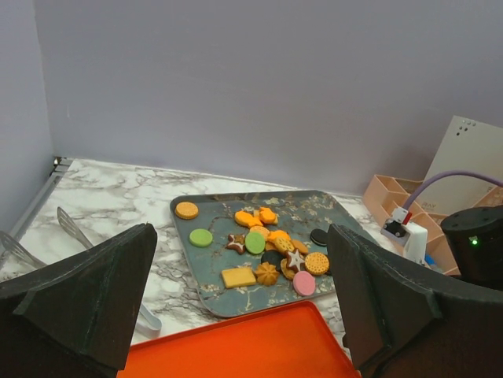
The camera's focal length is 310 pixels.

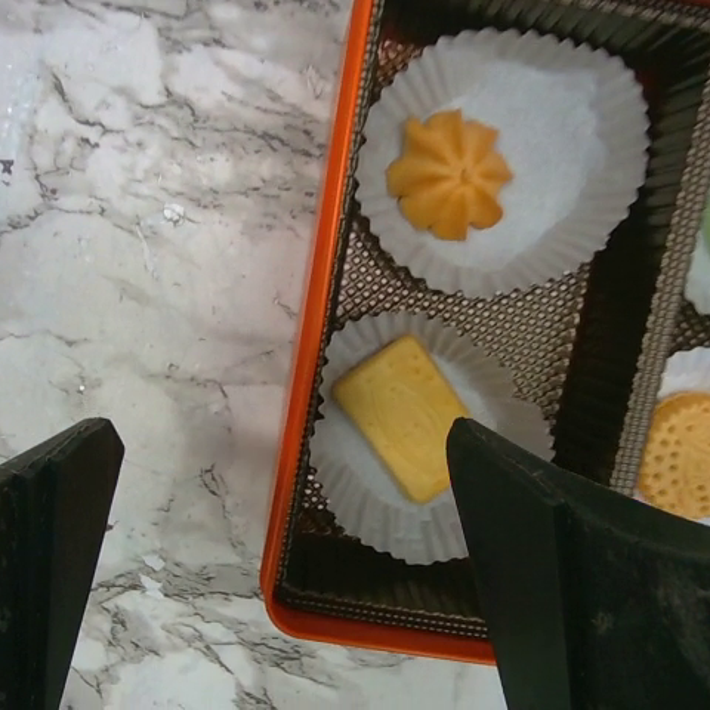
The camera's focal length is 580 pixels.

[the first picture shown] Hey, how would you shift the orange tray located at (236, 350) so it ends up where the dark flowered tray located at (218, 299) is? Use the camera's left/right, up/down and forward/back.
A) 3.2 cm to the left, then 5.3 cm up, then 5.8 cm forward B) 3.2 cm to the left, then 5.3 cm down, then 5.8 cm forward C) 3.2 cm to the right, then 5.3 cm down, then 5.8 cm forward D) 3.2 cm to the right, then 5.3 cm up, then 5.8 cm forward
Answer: A
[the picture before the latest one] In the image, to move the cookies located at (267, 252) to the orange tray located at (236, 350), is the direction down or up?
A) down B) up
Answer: A
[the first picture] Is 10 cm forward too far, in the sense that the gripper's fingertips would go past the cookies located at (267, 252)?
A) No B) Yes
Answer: A
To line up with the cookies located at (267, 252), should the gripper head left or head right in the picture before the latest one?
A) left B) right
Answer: B
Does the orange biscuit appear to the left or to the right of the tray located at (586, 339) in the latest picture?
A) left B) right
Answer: B
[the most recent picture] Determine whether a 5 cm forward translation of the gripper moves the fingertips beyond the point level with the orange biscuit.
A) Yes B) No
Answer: A
